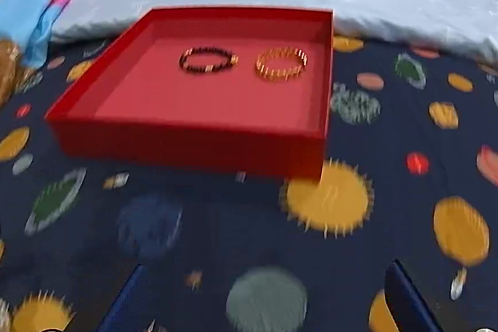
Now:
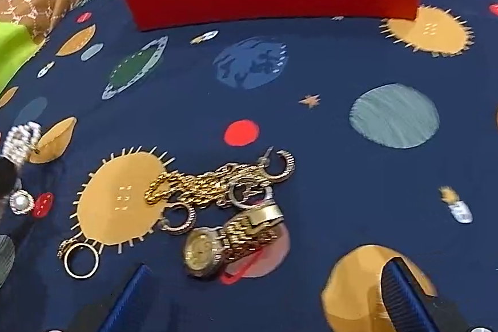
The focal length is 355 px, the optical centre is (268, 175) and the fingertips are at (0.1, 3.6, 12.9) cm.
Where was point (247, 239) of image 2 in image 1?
out of view
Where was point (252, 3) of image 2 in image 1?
[161, 154]
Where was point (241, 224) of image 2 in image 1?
out of view
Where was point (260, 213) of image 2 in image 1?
out of view
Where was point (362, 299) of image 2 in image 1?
out of view
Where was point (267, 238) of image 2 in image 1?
out of view
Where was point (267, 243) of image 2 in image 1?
out of view
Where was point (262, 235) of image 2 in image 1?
out of view
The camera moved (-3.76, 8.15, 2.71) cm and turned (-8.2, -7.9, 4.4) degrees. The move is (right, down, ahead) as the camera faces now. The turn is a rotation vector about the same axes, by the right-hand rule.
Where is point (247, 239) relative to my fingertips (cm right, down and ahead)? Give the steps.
Same point in image 1: out of view, so can't triangulate
Depth by eye: about 15.0 cm
Right of the camera = (x - centre x) * depth / focal length = (247 - 268) * 15.0 / 355 = -0.9 cm
Down from the camera = (y - centre y) * depth / focal length = (239 - 175) * 15.0 / 355 = 2.7 cm
From the fingertips = (right, down, depth) - fingertips = (-0.9, 2.7, 15.0) - (0.1, 3.6, 12.9) = (-1.0, -0.9, 2.1) cm
Is that point where the fingertips would close? no
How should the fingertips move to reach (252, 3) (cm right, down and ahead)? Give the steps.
Same point in image 1: (161, 154)
Lens distortion: too large to triangulate
Depth by eye: about 25.0 cm
Right of the camera: about -1.2 cm
Down from the camera: about -13.3 cm
From the fingertips = (right, down, depth) - fingertips = (-1.2, -13.3, 25.0) - (0.1, 3.6, 12.9) = (-1.3, -16.9, 12.1) cm
Is that point where the fingertips would close? no
